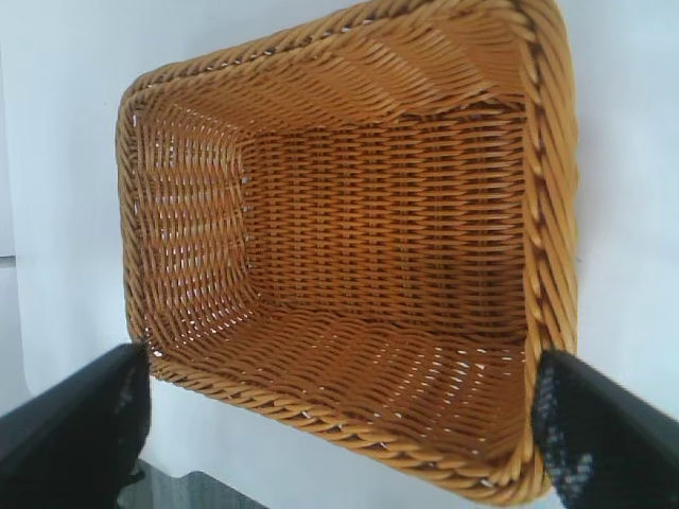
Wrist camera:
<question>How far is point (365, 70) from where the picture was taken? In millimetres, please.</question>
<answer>That's 250 millimetres.</answer>
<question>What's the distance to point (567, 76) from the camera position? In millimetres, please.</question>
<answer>168 millimetres, roughly.</answer>
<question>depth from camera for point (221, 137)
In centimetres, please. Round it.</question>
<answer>Estimated at 37 centimetres.</answer>
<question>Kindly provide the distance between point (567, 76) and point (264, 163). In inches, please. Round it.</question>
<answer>It comes to 9 inches.</answer>
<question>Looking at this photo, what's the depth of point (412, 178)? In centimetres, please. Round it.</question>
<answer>I'd estimate 30 centimetres.</answer>
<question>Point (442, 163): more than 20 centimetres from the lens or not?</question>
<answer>Yes</answer>
